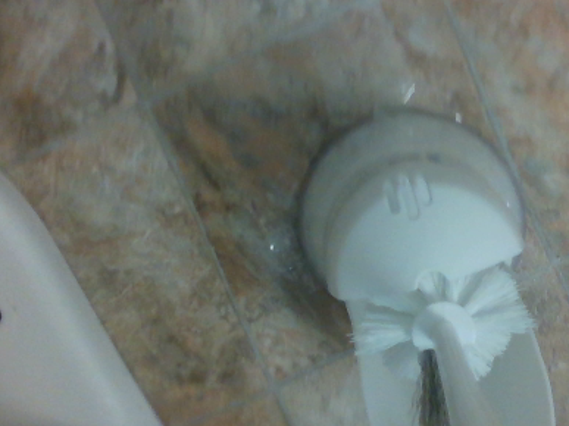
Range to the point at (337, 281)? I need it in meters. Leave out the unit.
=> 0.401
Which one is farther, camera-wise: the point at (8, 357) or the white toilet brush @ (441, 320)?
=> point at (8, 357)
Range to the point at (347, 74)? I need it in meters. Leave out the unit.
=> 0.554
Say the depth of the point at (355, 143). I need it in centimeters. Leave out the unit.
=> 52.5
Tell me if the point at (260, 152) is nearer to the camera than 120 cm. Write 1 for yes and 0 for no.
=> 1
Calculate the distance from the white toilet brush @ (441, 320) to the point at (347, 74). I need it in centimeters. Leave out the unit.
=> 24.3
